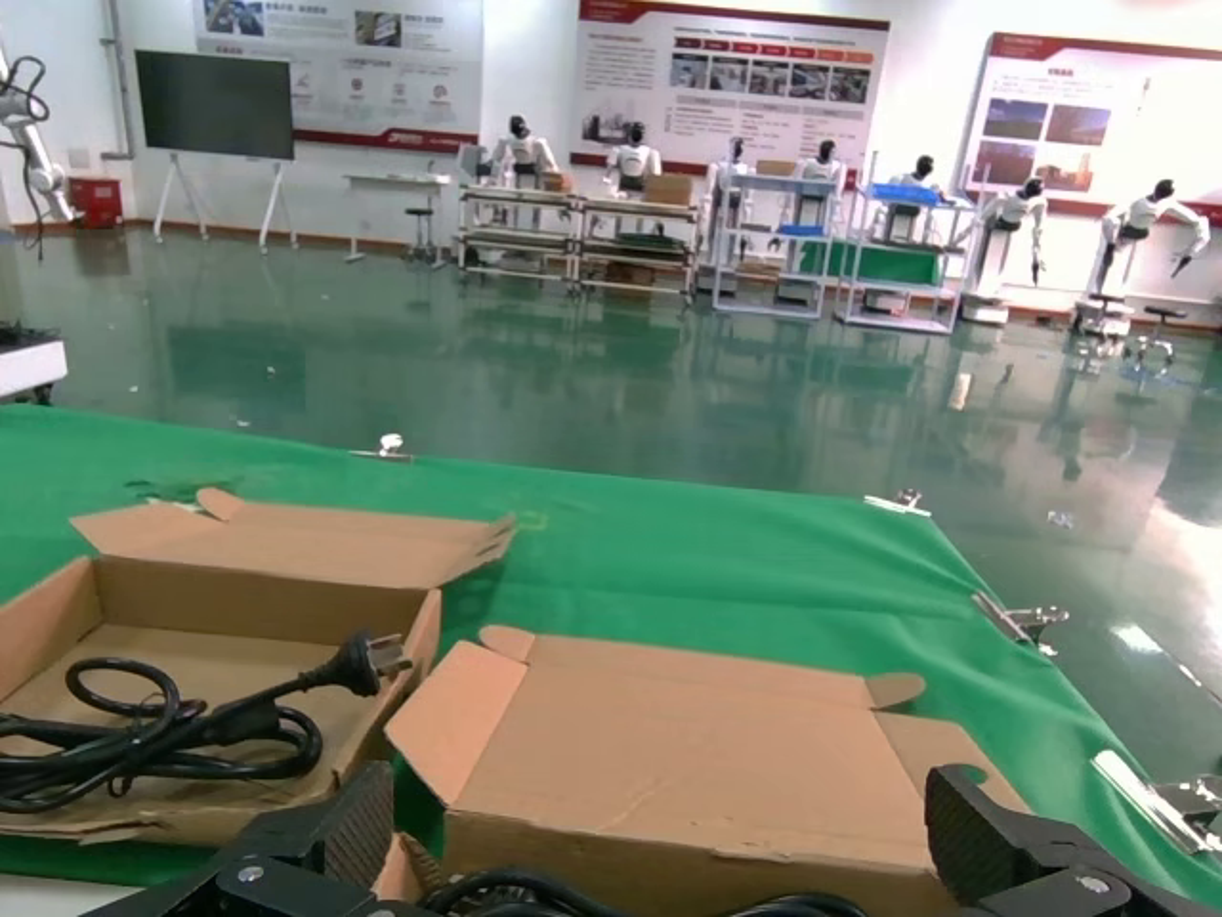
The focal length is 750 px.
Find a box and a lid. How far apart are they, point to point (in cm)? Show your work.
Box: pixel (673, 782), depth: about 36.8 cm
Lid: pixel (302, 543), depth: about 61.0 cm
Offset across the image: about 29.8 cm
Depth offset = 61.0 - 36.8 = 24.2 cm
Distance = sqrt(offset across the image^2 + depth offset^2) = sqrt(29.8^2 + 24.2^2) = 38.4 cm
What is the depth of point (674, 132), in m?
5.851
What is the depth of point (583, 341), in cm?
462.5
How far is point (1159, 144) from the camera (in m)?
5.505
